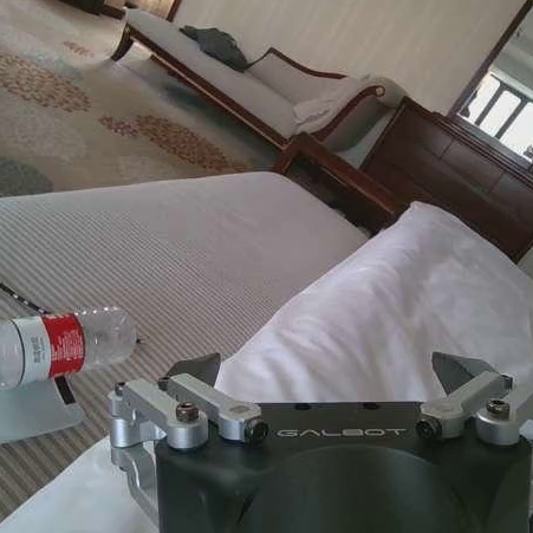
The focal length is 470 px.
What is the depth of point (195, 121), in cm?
310.4
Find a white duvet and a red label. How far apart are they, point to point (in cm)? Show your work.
White duvet: at (427, 287), depth: about 85.5 cm
Red label: at (62, 326), depth: about 45.2 cm
Offset across the image: about 46.3 cm
Depth offset = 85.5 - 45.2 = 40.3 cm
Total distance = sqrt(offset across the image^2 + depth offset^2) = sqrt(46.3^2 + 40.3^2) = 61.4 cm
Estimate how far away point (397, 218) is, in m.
1.533
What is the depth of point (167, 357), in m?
0.590
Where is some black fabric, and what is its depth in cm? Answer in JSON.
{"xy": [218, 43], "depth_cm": 325.7}
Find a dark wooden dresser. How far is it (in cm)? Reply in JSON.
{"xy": [424, 157], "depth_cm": 293.0}
